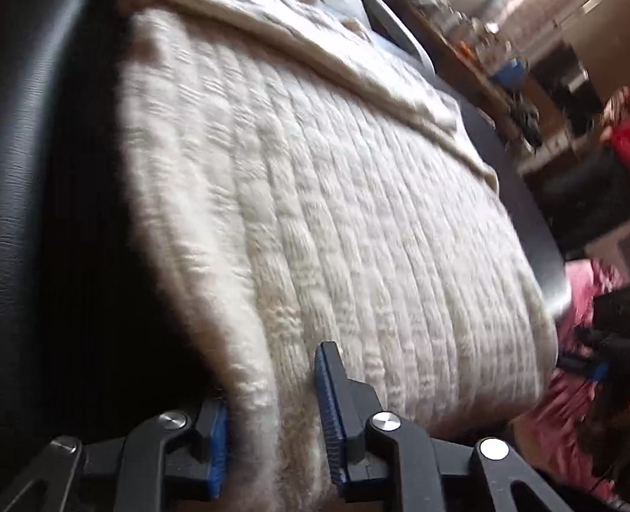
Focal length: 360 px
cream knit sweater visible: Y
